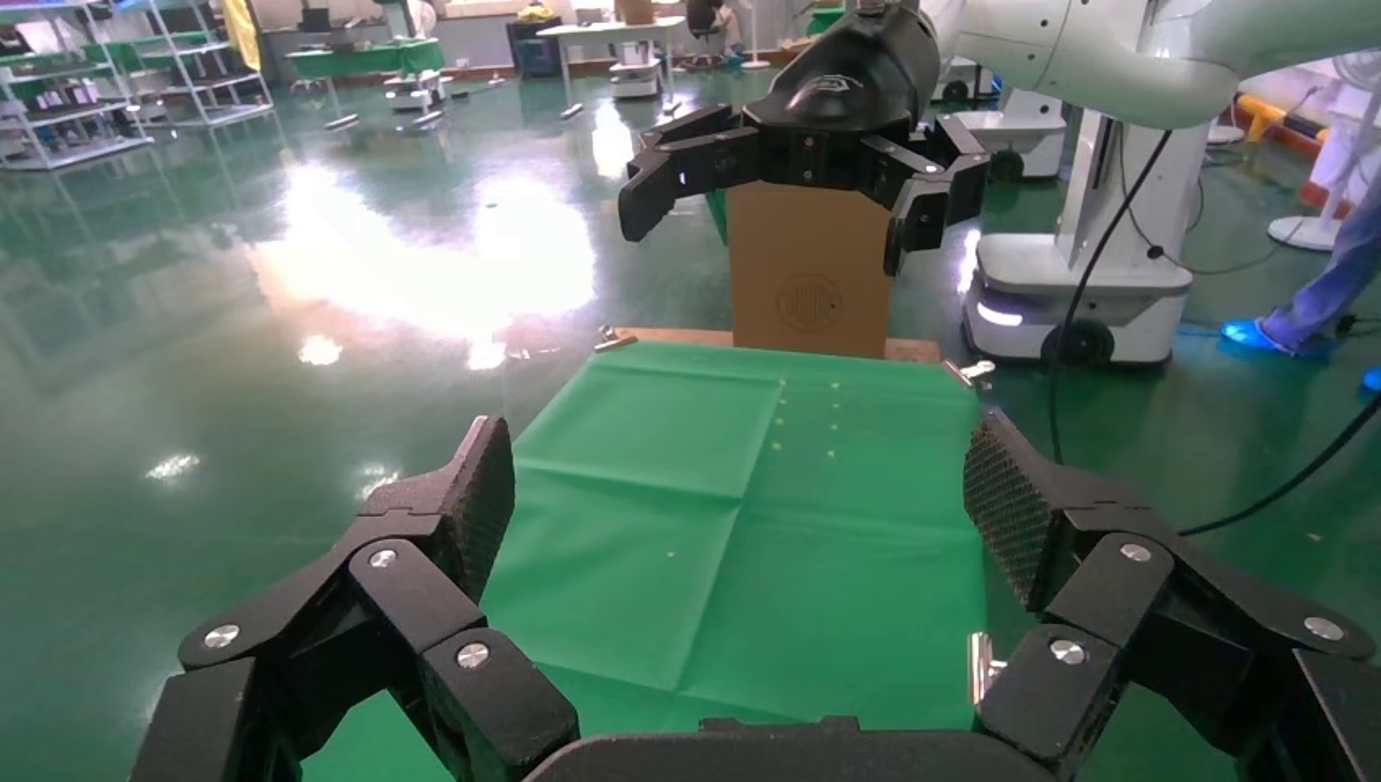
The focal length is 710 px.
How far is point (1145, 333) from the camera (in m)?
2.077
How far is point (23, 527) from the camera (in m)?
1.810
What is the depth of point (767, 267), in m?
1.625
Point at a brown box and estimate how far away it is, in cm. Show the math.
Pixel: (808, 232)
Endpoints: (731, 263), (887, 275)
Size in the image = sqrt((887 - 731)^2 + (275 - 263)^2) = 156 px
Real size ≈ 35.2 cm
Distance from the camera = focal length * real size / size in the image = 710 * 35.2 / 156 = 160.2 cm
